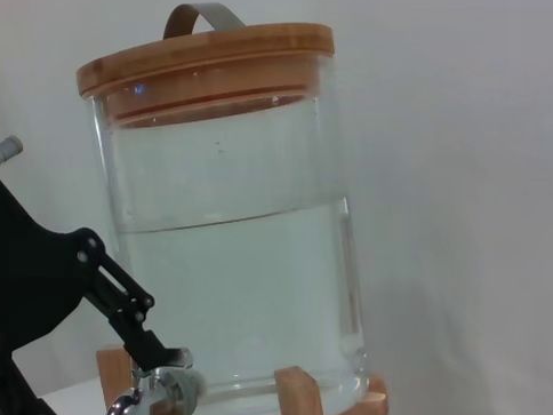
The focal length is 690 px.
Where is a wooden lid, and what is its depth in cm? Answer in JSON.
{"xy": [274, 39], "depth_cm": 35.5}
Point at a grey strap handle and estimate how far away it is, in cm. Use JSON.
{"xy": [183, 18], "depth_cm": 41.4}
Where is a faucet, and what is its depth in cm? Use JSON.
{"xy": [167, 393], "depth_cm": 39.3}
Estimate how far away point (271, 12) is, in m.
0.58
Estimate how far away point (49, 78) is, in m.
0.92
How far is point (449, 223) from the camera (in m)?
0.49
